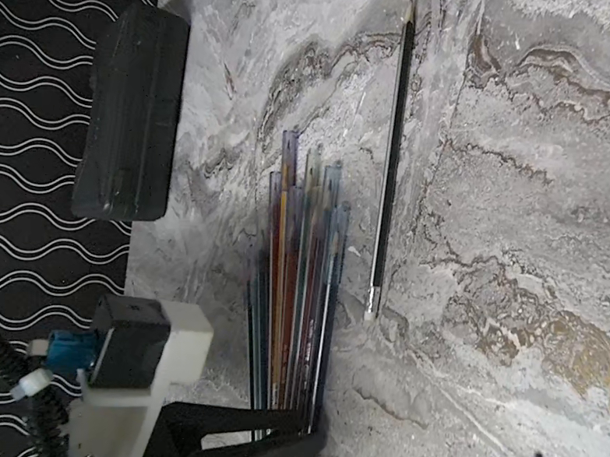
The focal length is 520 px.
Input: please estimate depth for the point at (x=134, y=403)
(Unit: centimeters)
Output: approximately 28.4 cm
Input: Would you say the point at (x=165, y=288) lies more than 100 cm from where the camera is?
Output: no
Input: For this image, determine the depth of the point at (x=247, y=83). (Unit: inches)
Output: approximately 20.5 in
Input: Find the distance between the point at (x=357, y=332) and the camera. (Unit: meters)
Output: approximately 0.327 m
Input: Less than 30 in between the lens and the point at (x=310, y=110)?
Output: yes
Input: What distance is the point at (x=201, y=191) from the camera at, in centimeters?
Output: approximately 58.6 cm
